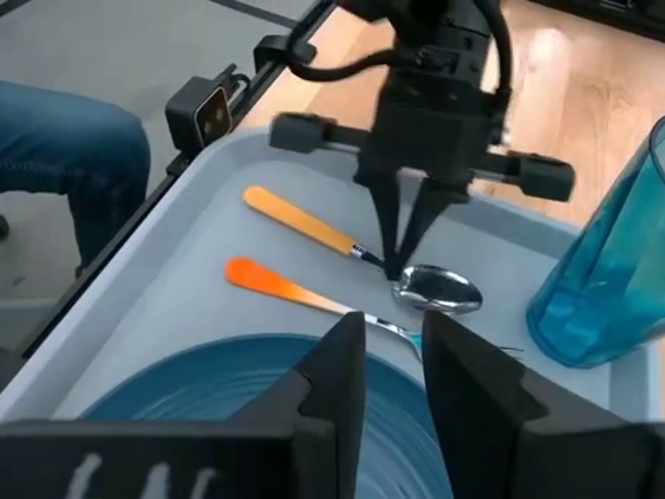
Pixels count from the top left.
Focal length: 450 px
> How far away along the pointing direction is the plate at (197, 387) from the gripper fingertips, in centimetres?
Approx. 11.6 centimetres
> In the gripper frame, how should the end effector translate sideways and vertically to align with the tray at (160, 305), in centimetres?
Left: 13.4 centimetres, down: 8.0 centimetres
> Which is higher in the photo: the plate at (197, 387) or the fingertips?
The fingertips
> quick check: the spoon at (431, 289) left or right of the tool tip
Right
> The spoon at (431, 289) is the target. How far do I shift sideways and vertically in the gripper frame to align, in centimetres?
Right: 4.7 centimetres, down: 7.8 centimetres
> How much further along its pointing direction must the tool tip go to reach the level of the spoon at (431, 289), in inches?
Approx. 7.5 inches
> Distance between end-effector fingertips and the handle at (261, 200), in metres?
Approx. 0.257 metres
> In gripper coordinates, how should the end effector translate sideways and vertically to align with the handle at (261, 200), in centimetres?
Left: 7.8 centimetres, down: 2.9 centimetres
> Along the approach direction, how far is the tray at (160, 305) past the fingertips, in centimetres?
Approx. 16.7 centimetres
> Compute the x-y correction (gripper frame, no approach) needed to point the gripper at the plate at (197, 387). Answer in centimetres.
Left: 9.7 centimetres, down: 10.5 centimetres
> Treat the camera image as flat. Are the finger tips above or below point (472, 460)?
Above
